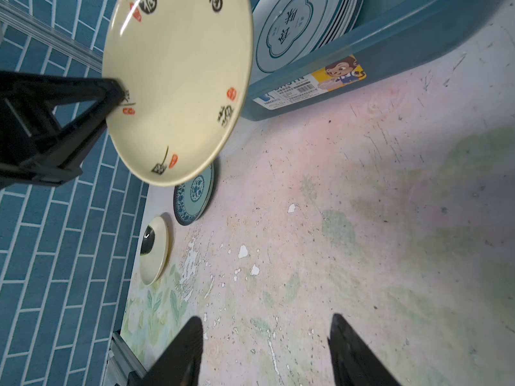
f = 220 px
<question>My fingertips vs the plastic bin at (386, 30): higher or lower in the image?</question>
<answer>lower</answer>
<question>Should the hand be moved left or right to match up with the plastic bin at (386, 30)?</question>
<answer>right</answer>
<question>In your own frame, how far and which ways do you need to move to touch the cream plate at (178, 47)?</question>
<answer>left 2.4 in, up 4.3 in, forward 5.1 in</answer>
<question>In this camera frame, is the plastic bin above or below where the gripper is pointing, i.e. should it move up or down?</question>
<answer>up</answer>
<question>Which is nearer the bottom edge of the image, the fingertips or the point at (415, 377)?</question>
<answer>the point at (415, 377)</answer>
